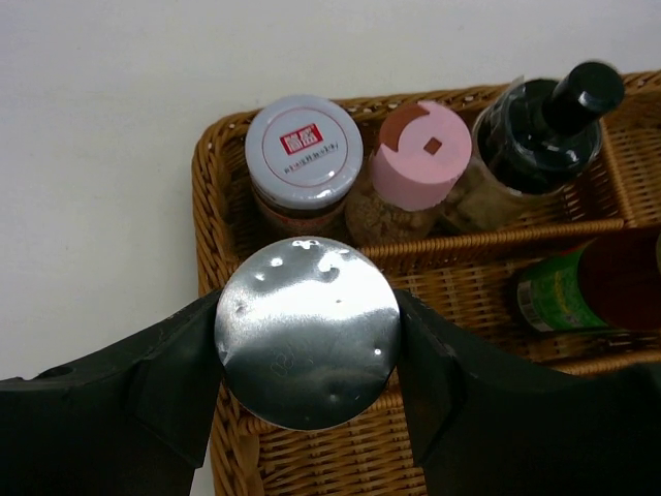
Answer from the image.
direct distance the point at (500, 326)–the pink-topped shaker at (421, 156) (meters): 0.156
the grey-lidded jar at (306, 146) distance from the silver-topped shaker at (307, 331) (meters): 0.121
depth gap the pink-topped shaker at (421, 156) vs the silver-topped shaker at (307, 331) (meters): 0.081
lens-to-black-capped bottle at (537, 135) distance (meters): 0.197
